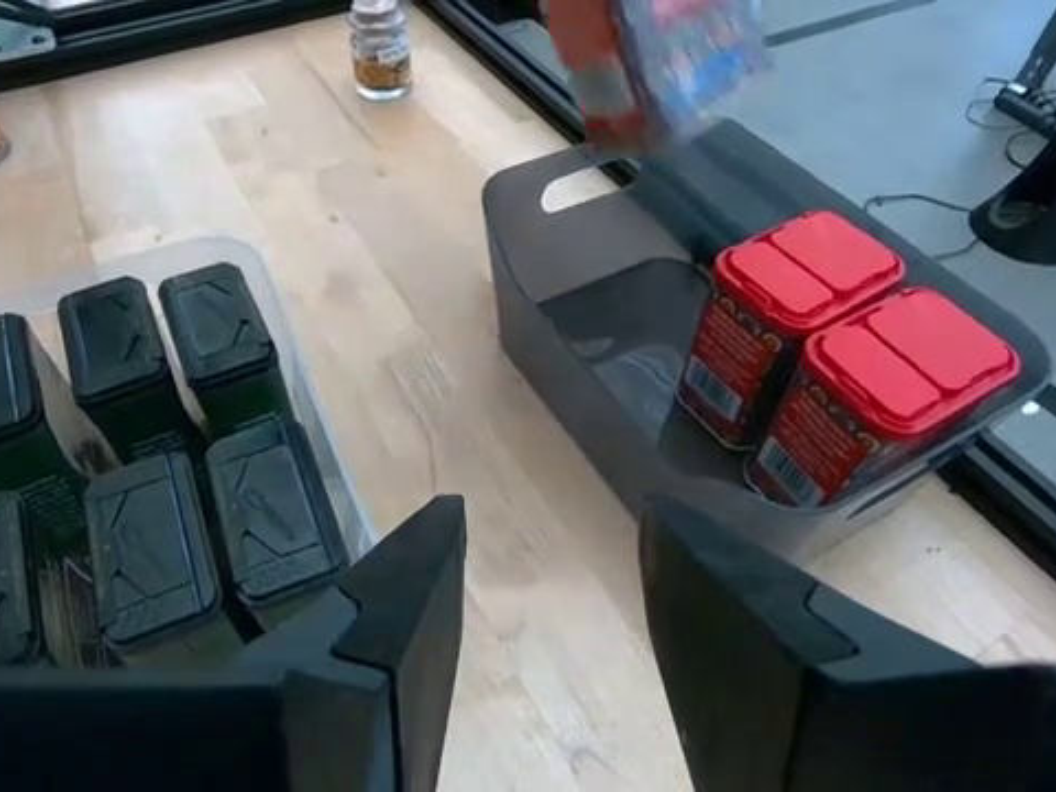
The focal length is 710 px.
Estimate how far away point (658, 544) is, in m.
0.09
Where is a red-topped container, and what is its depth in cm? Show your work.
Position in the image: (810, 271)
Opposite edges: (684, 405), (850, 223)
Size in the image = sqrt((850 - 684)^2 + (405 - 223)^2) = 246 px
Real size ≈ 10.1 cm
Depth = focal length * real size / size in the image = 710 * 10.1 / 246 = 29.2 cm
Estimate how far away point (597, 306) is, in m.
0.38
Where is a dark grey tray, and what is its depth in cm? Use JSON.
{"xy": [599, 284], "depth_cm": 38.8}
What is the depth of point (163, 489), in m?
0.21
